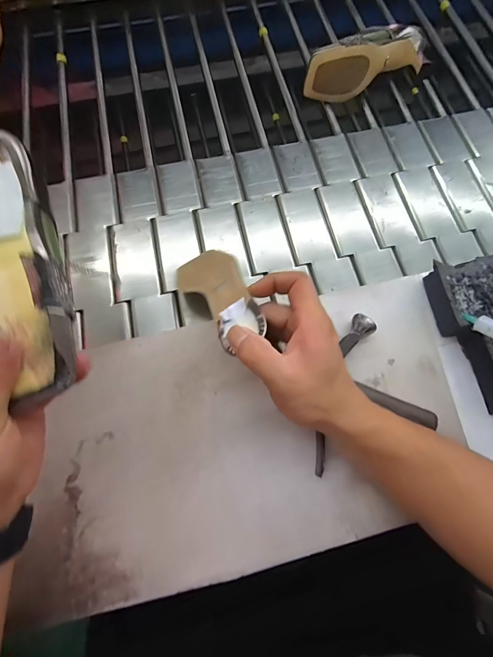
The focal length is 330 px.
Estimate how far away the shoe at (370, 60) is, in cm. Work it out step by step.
Edges: (303, 88), (425, 40)
True size across the line of sight ~ 21.7 cm
Size in the image = sqrt((425 - 303)**2 + (88 - 40)**2) = 131 px
Distance = focal length * true size / size in the image = 330 * 21.7 / 131 = 54.7 cm
